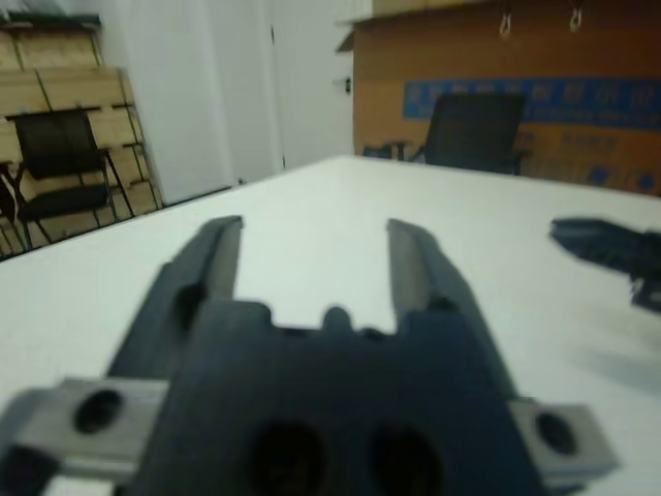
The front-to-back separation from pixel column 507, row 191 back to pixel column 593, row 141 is 0.8m.
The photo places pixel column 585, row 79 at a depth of 1.4m.
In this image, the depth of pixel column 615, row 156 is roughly 1.4m.
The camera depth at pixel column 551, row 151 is 1.6m.
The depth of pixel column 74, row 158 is 2.2m.
